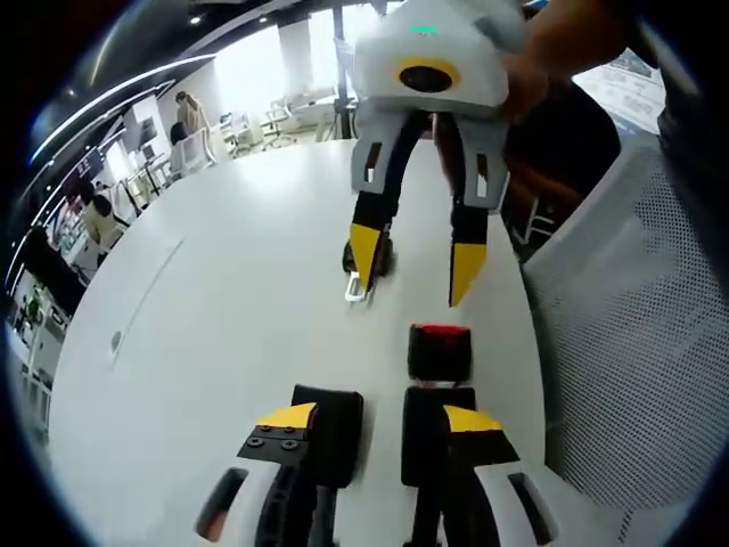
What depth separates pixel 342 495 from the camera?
0.412ft

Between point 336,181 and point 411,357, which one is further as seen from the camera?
point 336,181

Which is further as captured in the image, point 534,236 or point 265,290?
point 534,236

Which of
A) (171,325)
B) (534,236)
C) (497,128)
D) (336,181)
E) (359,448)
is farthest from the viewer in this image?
(534,236)

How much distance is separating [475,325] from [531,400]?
0.089 meters

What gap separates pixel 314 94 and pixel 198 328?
411.3cm

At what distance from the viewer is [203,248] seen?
304mm

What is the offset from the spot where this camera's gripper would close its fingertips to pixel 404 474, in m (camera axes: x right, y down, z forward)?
(0.016, 0.062, 0.006)

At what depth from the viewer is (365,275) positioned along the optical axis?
0.167 m

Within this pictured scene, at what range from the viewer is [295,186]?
1.302 feet

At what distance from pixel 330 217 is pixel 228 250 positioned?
0.155 meters

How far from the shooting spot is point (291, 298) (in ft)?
0.774

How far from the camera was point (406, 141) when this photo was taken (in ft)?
0.444

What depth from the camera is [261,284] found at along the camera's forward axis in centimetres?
24.9

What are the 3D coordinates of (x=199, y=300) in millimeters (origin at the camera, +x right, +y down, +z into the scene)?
(-215, 14, 240)

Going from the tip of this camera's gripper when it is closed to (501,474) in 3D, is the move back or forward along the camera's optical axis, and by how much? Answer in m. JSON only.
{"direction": "back", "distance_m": 0.070}

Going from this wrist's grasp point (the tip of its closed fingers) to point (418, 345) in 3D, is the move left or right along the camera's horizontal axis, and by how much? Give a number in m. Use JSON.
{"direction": "right", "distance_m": 0.029}

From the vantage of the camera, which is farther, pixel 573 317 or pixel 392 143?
pixel 573 317

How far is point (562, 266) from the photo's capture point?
0.198m

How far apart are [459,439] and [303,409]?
6.9cm

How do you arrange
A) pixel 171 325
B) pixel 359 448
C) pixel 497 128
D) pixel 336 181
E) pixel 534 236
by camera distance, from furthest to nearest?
pixel 534 236, pixel 336 181, pixel 171 325, pixel 359 448, pixel 497 128

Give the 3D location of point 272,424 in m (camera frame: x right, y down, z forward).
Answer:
(-0.043, 0.057, 0.083)

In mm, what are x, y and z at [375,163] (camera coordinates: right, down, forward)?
(0, -80, 140)

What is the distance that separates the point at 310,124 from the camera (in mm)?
3002

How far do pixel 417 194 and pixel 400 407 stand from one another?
303mm

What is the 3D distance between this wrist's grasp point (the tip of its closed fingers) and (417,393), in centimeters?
4.3

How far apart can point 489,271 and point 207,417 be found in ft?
1.058
